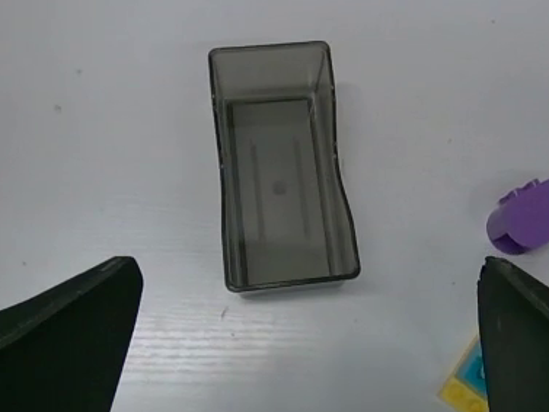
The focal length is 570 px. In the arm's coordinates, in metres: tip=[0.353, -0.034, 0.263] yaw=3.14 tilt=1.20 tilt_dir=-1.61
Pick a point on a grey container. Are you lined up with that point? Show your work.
Grey container: at (287, 222)
Spot straight below the gripper: (271, 349)
Error right in the image ≈ 0.008 m
Error up in the image ≈ 0.088 m
Image right, in the arm's axes = (cos(yaw), sin(yaw)) = (cos(3.14), sin(3.14)) = (-1.000, 0.002)
Image up, in the arm's axes = (-sin(yaw), cos(yaw)) = (-0.002, -1.000)
Move = error right * image right + error up * image up = 0.008 * (-1.000, 0.002) + 0.088 * (-0.002, -1.000) = (-0.008, -0.088) m
Goal = tip + move = (0.353, -0.034) + (-0.008, -0.088) = (0.345, -0.122) m
Length of the move = sqrt((-0.008)^2 + (-0.088)^2) = 0.088 m
Lined up (within 0.02 m)? 0.088 >= 0.02, so no
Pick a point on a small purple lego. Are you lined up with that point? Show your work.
Small purple lego: at (536, 211)
Spot straight below the gripper: (271, 349)
Error right in the image ≈ 0.178 m
Error up in the image ≈ 0.091 m
Image right, in the arm's axes = (cos(yaw), sin(yaw)) = (cos(3.14), sin(3.14)) = (-1.000, 0.002)
Image up, in the arm's axes = (-sin(yaw), cos(yaw)) = (-0.002, -1.000)
Move = error right * image right + error up * image up = 0.178 * (-1.000, 0.002) + 0.091 * (-0.002, -1.000) = (-0.178, -0.091) m
Goal = tip + move = (0.353, -0.034) + (-0.178, -0.091) = (0.175, -0.125) m
Length of the move = sqrt((-0.178)^2 + (-0.091)^2) = 0.200 m
Lined up (within 0.02 m)? 0.200 >= 0.02, so no
